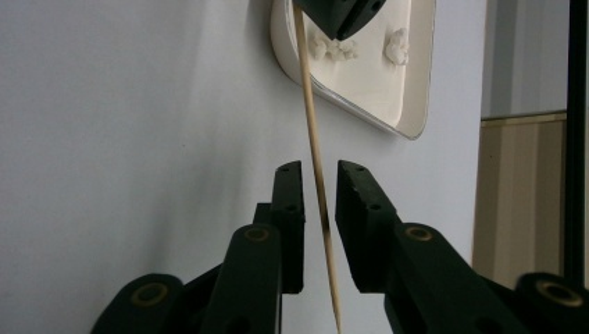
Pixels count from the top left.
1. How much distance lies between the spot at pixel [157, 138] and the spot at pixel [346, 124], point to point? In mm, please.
114 millimeters
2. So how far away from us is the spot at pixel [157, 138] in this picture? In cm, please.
10.3 centimeters
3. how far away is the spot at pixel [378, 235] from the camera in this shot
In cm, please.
7.3 centimeters
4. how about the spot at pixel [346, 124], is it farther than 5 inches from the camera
Yep
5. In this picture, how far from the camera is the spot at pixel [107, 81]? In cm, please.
9.2 centimeters
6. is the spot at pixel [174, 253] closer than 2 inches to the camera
Nope
